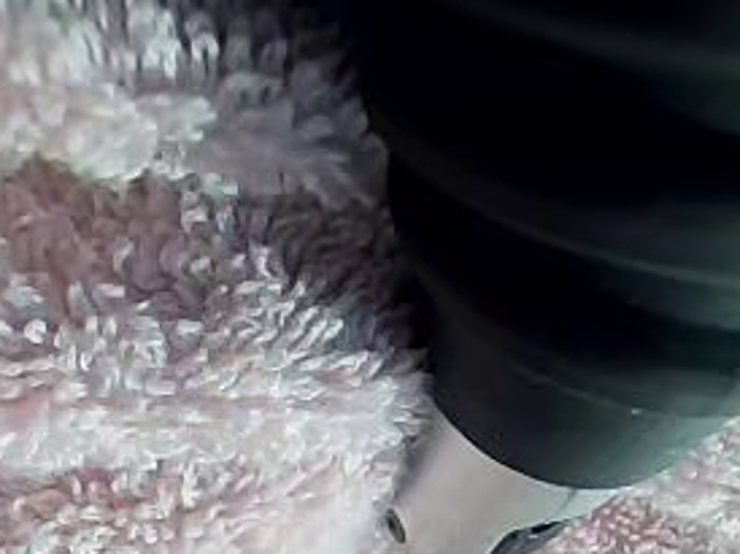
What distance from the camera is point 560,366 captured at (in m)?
0.075

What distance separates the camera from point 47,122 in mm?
77

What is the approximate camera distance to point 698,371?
0.239 feet

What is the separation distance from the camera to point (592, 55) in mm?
61

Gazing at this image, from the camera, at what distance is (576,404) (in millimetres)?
76

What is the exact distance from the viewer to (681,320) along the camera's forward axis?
0.234 feet

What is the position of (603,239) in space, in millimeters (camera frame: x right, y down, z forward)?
(17, -2, 65)

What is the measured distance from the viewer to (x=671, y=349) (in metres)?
0.072

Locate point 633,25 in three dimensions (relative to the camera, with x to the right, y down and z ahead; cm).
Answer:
(1.6, -1.5, 5.7)

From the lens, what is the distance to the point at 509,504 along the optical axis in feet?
0.253

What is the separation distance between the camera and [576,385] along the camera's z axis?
0.076 meters
